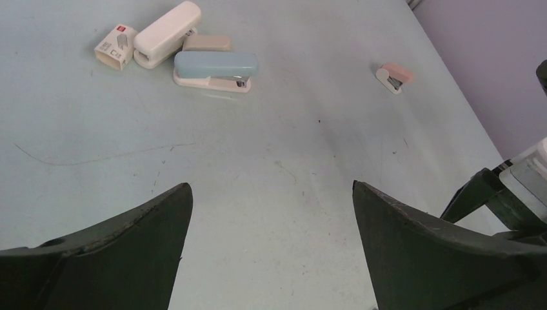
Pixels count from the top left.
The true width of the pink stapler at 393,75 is 56 millimetres.
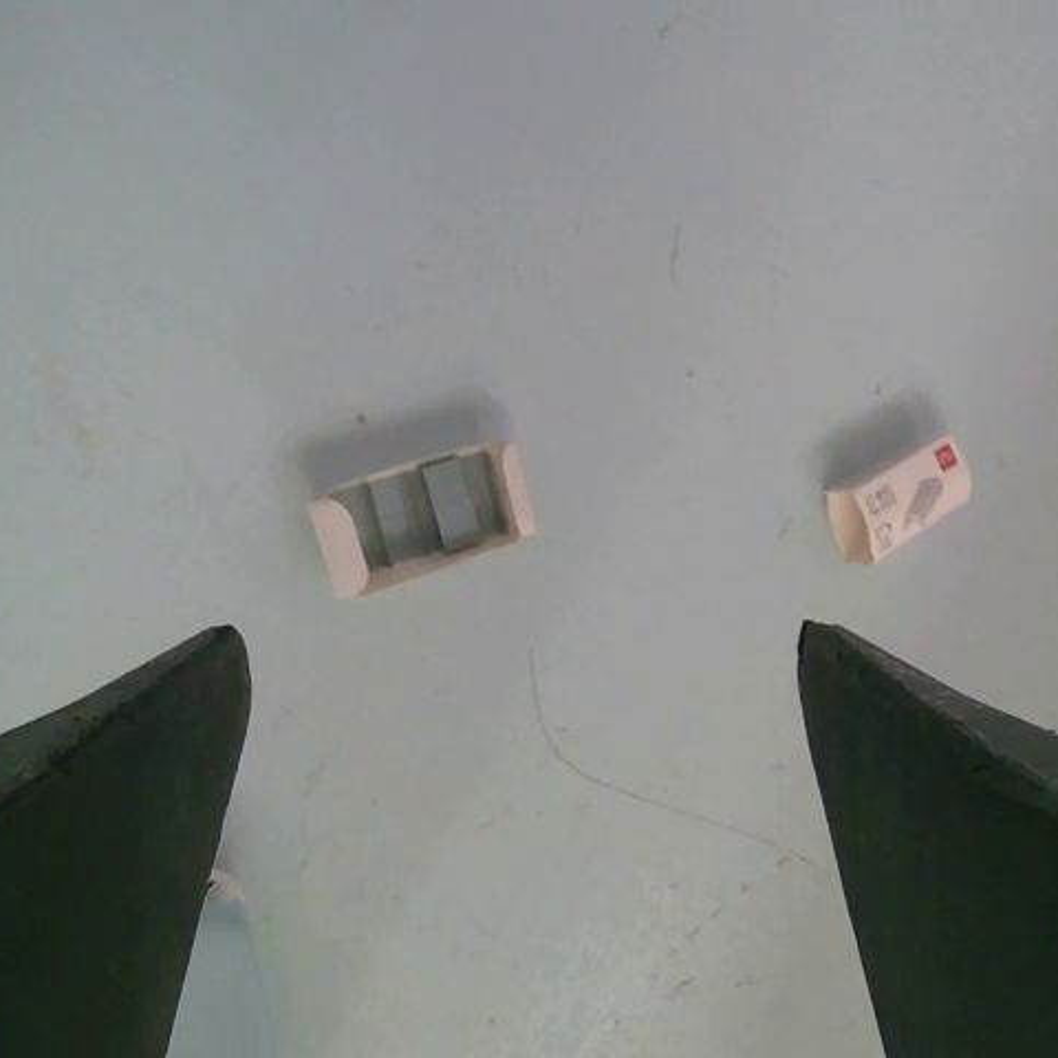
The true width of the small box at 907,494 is 28 millimetres.
